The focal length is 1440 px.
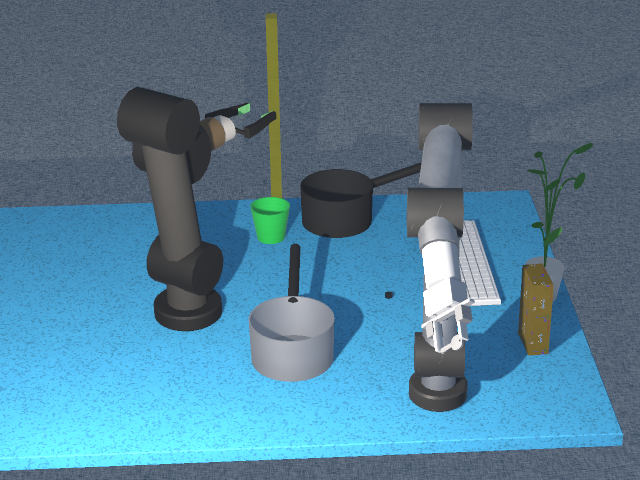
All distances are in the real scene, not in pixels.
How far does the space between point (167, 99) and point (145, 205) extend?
780 mm

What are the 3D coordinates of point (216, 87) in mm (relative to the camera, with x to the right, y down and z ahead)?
(-441, -649, 6135)

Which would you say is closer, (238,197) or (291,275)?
(291,275)

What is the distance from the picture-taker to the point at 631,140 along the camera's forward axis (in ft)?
18.461

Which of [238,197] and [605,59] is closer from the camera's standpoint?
[238,197]

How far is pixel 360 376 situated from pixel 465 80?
3.504m

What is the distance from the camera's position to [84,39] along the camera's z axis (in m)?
6.645

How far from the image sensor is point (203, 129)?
9.610 ft

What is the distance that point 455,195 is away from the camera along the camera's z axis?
7.889ft

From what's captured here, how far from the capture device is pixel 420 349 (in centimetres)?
269.5

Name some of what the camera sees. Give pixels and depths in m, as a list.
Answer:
- cup (270,219): 3.267 m

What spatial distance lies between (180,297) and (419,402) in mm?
570

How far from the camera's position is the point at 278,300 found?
9.594 ft

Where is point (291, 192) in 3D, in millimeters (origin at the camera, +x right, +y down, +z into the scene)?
(-104, -174, 5273)

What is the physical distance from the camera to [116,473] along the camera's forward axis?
3851 millimetres

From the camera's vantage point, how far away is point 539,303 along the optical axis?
284.0 centimetres

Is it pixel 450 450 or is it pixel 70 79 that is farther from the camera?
pixel 70 79

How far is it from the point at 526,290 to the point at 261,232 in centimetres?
70.2
